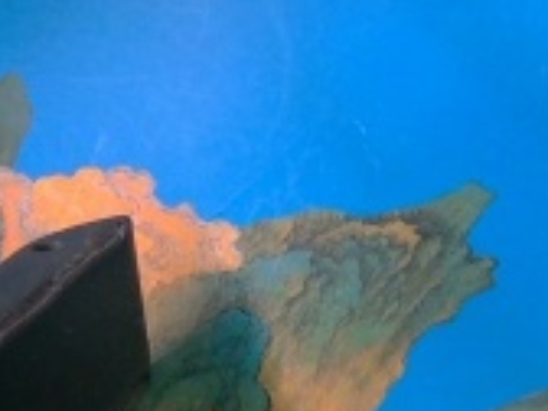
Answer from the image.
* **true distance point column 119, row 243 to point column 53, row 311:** 14 millimetres
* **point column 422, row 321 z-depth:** 84 millimetres
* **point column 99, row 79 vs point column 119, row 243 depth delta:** 40 millimetres
